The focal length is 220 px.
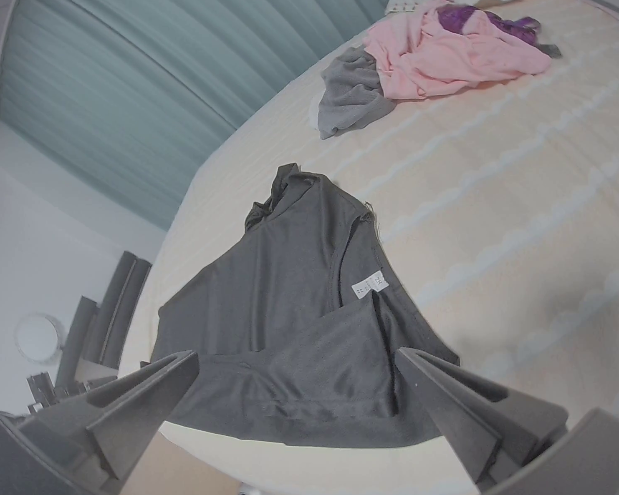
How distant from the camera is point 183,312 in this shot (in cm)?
43.4

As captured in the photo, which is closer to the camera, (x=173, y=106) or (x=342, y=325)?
(x=342, y=325)

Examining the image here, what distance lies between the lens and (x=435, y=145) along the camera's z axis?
9.25 inches

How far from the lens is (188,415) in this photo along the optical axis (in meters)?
0.262

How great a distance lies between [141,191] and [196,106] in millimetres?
1240

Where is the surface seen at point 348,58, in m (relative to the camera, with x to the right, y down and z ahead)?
(0.079, -0.348, 0.320)

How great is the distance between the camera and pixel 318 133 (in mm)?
434

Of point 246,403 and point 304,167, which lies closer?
point 246,403

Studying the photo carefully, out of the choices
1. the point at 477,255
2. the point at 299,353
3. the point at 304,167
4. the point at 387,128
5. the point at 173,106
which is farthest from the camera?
the point at 173,106

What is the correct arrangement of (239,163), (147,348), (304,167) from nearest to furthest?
(304,167), (147,348), (239,163)

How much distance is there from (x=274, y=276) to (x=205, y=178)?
948 mm

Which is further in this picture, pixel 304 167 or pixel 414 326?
pixel 304 167

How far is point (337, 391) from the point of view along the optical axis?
0.547ft

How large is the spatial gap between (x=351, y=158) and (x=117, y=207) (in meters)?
2.860

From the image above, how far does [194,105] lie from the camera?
128.2 centimetres

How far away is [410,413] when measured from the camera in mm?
125

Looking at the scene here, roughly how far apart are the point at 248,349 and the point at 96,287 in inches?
97.69

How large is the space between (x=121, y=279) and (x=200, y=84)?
1966 millimetres

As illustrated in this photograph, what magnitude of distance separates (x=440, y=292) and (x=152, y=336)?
0.698 meters

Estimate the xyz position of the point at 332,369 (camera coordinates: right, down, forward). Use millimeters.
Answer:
(22, 110, 181)

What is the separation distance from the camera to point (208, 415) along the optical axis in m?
0.239

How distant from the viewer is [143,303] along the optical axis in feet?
2.407

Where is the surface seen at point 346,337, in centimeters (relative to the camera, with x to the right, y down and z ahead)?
(3.4, 8.0, 18.6)
